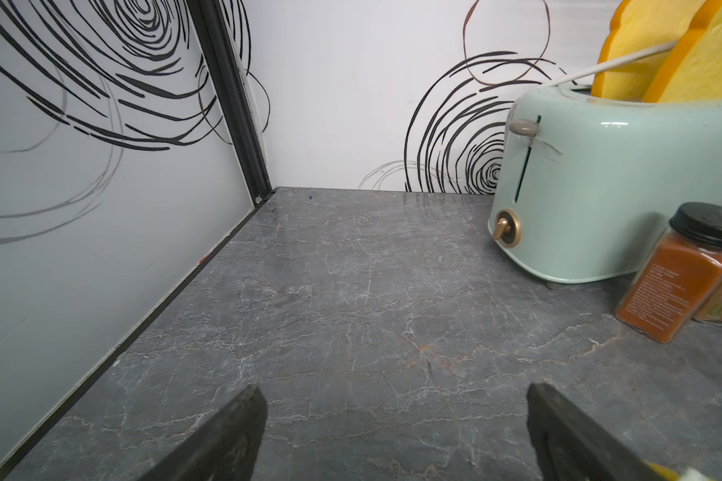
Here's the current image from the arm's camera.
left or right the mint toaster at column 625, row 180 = right
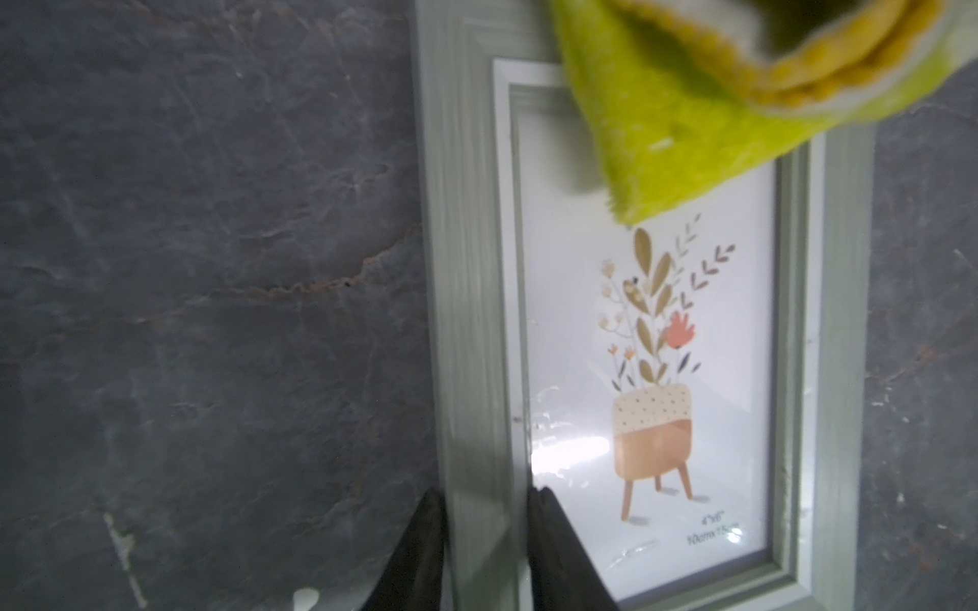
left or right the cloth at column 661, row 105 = right
